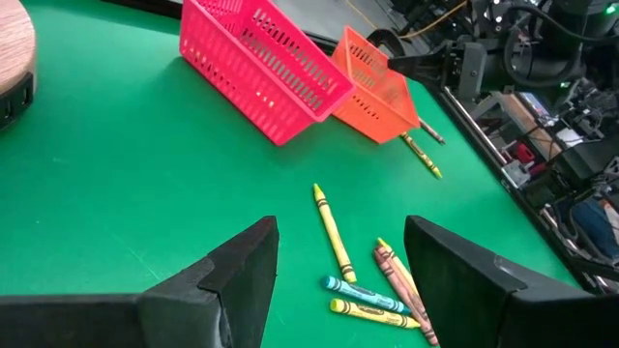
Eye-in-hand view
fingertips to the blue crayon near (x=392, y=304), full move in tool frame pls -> Right by 5.3 centimeters / down by 12.5 centimeters / forward by 10.2 centimeters.
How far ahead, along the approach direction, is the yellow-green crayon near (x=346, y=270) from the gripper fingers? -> 10.5 centimeters.
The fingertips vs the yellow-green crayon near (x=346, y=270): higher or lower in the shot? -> Higher.
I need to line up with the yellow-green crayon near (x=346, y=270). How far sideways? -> Right by 1.6 centimeters.
